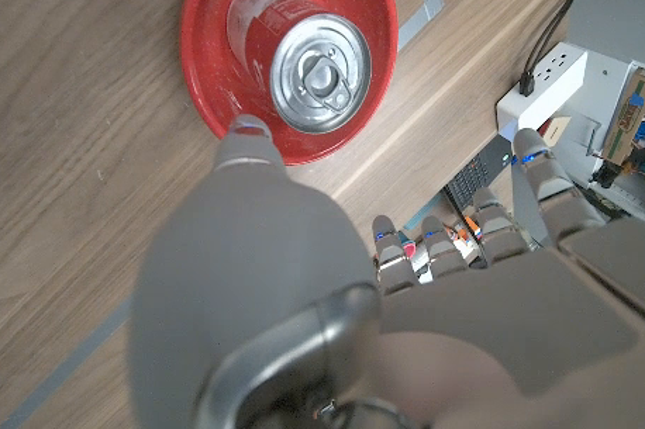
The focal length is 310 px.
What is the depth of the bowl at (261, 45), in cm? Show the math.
Real span ≈ 15.6 cm
Endpoints: (180, 45), (396, 45)
Span in the image = 396 - 180 = 216 px
Distance from the camera = focal length × real span / span in the image = 310 × 15.6 / 216 = 22.4 cm
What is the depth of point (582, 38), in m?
1.362
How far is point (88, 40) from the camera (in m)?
0.199
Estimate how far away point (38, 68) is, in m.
0.193
